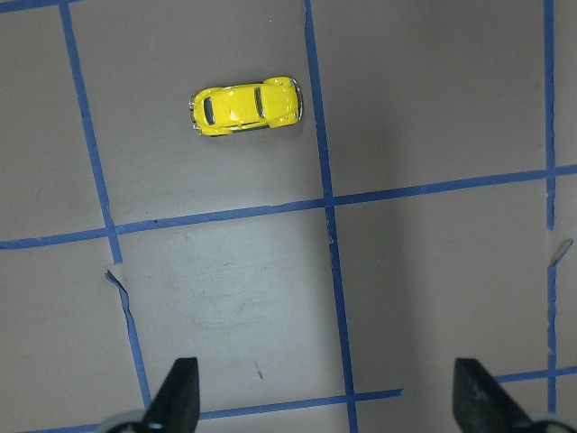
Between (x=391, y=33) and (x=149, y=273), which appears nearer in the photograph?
(x=391, y=33)

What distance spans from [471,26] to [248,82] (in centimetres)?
23.5

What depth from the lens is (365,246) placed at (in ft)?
1.531

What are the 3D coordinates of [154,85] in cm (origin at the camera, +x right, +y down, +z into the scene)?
(-14.3, -13.5, 43.3)

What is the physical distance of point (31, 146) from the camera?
0.443m

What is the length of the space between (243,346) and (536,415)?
1.208 ft

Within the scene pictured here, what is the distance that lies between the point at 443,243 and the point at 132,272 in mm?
351

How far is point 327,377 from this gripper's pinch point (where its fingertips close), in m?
0.364

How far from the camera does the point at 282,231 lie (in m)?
0.463

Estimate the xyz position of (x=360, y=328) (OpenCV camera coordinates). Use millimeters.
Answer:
(79, 131, 485)

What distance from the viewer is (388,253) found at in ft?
1.536

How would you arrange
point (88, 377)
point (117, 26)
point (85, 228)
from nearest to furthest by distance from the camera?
point (117, 26), point (85, 228), point (88, 377)

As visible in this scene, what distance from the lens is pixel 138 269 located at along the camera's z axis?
18.50 inches

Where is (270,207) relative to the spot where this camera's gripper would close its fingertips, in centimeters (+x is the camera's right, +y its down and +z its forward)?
(-3.6, -6.8, 29.7)

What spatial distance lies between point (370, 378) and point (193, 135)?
0.346 metres

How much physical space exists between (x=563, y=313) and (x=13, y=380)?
0.654 metres

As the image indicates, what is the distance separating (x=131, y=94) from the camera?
434 mm

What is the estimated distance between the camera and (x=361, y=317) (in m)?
0.483

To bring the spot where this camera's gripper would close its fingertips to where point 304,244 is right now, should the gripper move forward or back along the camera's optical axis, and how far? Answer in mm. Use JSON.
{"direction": "forward", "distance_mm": 305}

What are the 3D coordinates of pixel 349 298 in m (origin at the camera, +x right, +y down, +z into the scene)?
(0.065, 0.094, 0.478)

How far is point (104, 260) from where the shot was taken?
1.534 ft

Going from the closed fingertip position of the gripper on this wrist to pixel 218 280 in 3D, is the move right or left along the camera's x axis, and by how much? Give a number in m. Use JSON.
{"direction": "left", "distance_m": 0.096}

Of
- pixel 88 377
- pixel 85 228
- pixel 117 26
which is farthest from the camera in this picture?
pixel 88 377

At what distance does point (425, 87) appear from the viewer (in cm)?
43.4

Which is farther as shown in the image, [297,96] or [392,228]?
[392,228]

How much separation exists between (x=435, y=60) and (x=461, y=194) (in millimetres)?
144

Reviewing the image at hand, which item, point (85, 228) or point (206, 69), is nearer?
point (206, 69)
